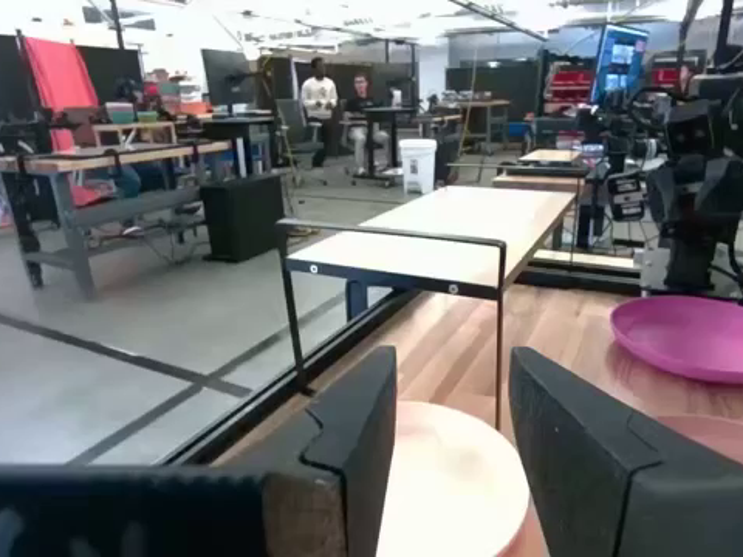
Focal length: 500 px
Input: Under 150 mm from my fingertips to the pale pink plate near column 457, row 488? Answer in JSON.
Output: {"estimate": false}
